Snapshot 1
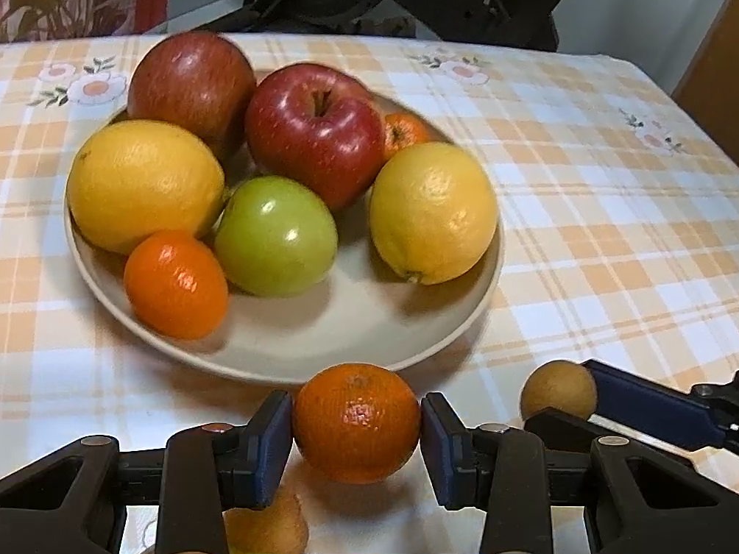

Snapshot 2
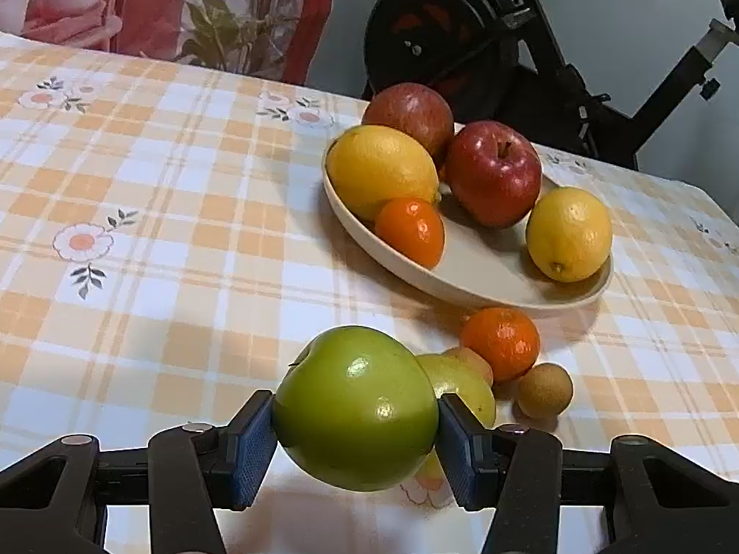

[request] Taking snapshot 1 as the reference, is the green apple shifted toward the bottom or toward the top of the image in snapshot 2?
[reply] toward the bottom
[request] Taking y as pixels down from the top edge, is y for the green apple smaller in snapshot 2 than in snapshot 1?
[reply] no
